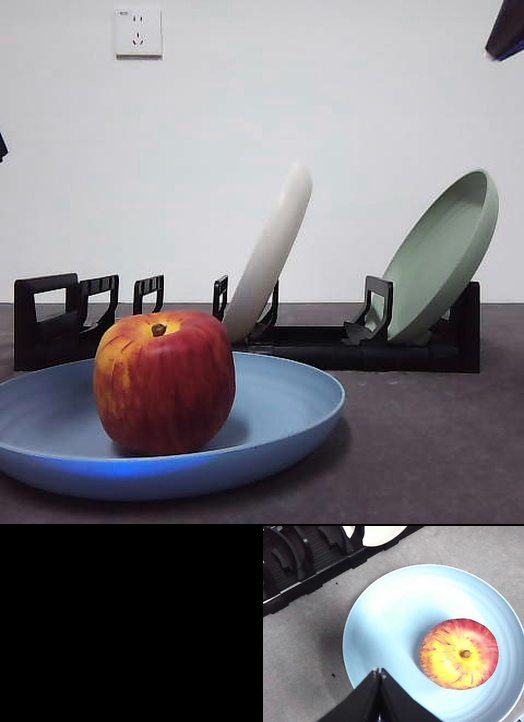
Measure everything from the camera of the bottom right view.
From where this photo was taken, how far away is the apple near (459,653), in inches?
About 10.0 in.
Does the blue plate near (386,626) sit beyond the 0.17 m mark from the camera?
yes
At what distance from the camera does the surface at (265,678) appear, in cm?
The surface at (265,678) sits about 28.0 cm away.
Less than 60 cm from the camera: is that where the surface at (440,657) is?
yes
